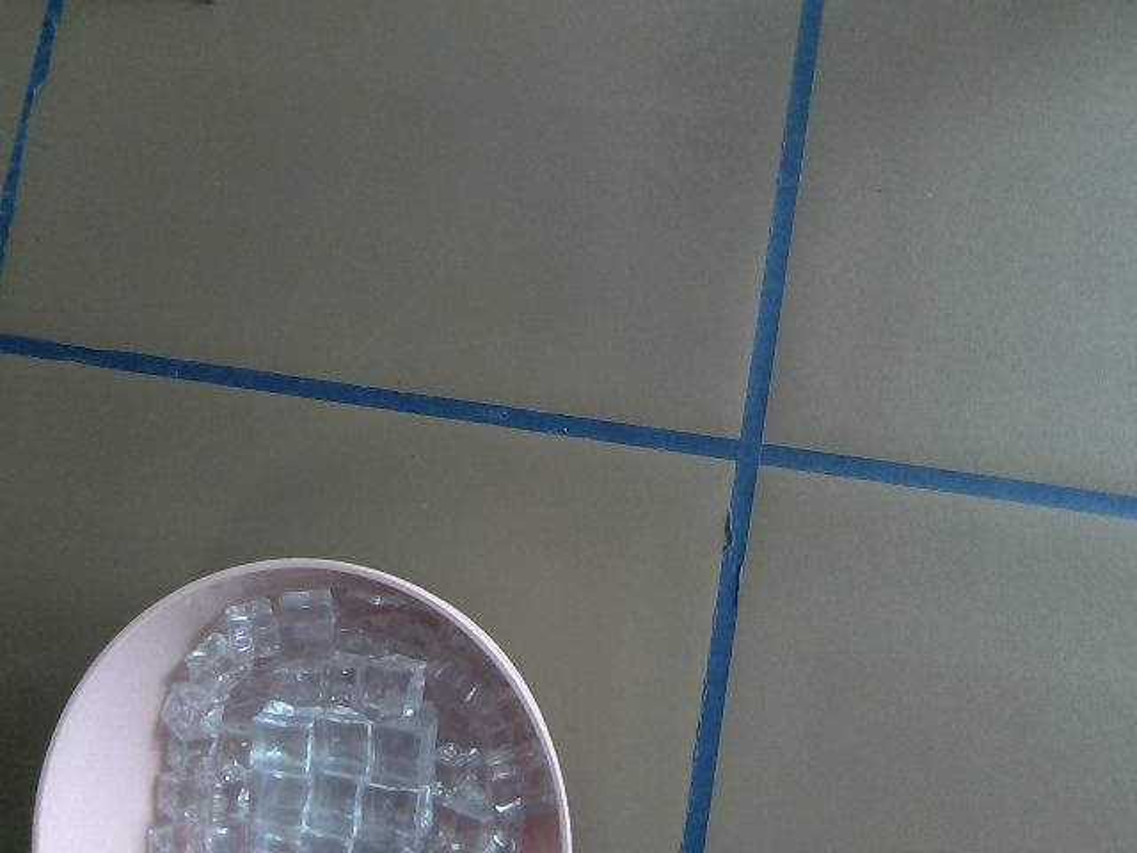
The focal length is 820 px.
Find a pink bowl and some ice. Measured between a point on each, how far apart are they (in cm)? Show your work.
Pink bowl: at (103, 754), depth ≈ 33.2 cm
Ice: at (281, 729), depth ≈ 33.8 cm
Difference across the image ≈ 7.1 cm
Depth difference = 33.8 - 33.2 = 0.6 cm
Distance = sqrt(difference across the image^2 + depth difference^2) = sqrt(7.1^2 + 0.6^2) = 7.1 cm
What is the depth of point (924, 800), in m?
0.37
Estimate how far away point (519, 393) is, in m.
0.40
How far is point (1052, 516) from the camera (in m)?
0.37
